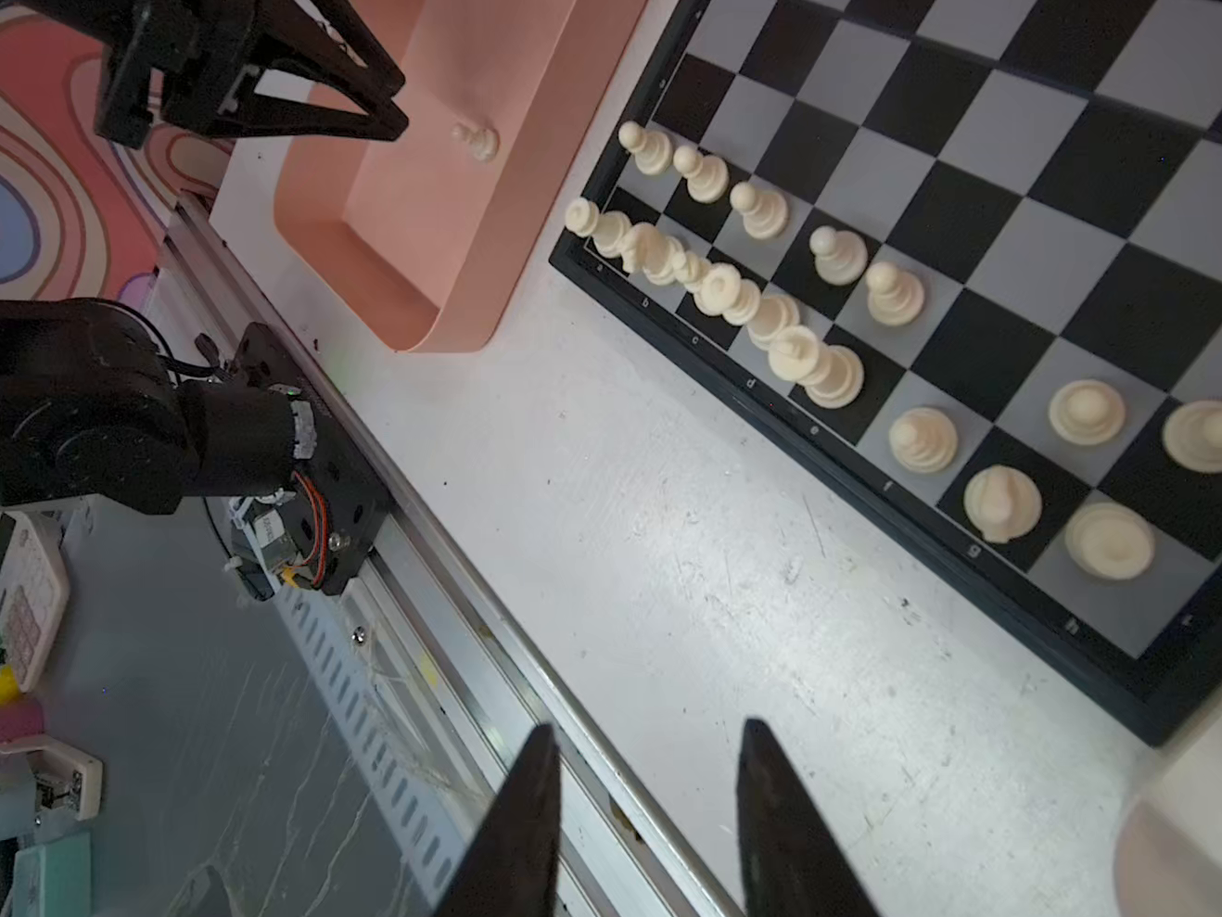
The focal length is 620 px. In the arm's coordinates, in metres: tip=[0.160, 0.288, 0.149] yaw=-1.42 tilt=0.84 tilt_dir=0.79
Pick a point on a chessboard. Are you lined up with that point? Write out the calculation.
Chessboard: at (1177, 107)
Where the gripper would land if lowered straight down: (863, 624)
Offset right in the picture ≈ 0.093 m
Offset up in the picture ≈ 0.130 m
Picture right, in the arm's axes = (cos(yaw), sin(yaw)) = (cos(-1.42), sin(-1.42)) = (0.150, -0.989)
Picture up, in the arm's axes = (-sin(yaw), cos(yaw)) = (0.989, 0.150)
Move = offset right * picture right + offset up * picture up = 0.093 * (0.150, -0.989) + 0.130 * (0.989, 0.150) = (0.143, -0.072) m
Goal = tip + move = (0.160, 0.288) + (0.143, -0.072) = (0.303, 0.216) m
Length of the move = sqrt(0.143^2 + (-0.072)^2) = 0.160 m
Lined up (within 0.02 m)? 0.160 >= 0.02, so no
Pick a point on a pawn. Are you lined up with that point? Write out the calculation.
Pawn: at (836, 246)
Where the gripper would land if lowered straight down: (863, 624)
Offset right in the picture ≈ 0.009 m (measured in the arm's xy plane; from this camera angle, the point appears left of the landing spot)
Offset up in the picture ≈ 0.109 m
Picture right, in the arm's axes = (cos(yaw), sin(yaw)) = (cos(-1.42), sin(-1.42)) = (0.150, -0.989)
Picture up, in the arm's axes = (-sin(yaw), cos(yaw)) = (0.989, 0.150)
Move = offset right * picture right + offset up * picture up = 0.009 * (0.150, -0.989) + 0.109 * (0.989, 0.150) = (0.109, 0.007) m
Goal = tip + move = (0.160, 0.288) + (0.109, 0.007) = (0.269, 0.295) m
Length of the move = sqrt(0.109^2 + 0.007^2) = 0.109 m
Lined up (within 0.02 m)? 0.109 >= 0.02, so no
